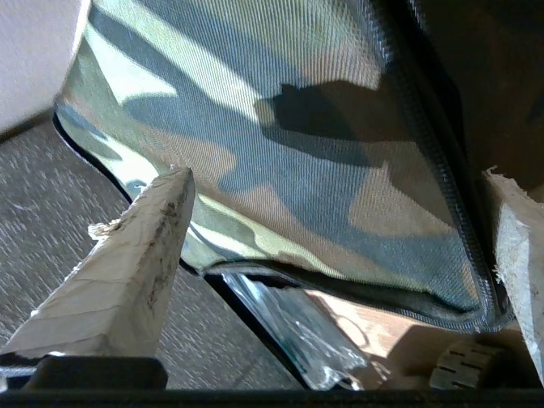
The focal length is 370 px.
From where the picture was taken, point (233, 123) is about 16.2 cm away.
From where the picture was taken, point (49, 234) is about 58.1 cm away.
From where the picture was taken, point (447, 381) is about 38.7 cm away.
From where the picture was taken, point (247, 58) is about 13.1 cm away.
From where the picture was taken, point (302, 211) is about 17.2 cm away.
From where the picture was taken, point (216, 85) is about 15.1 cm away.
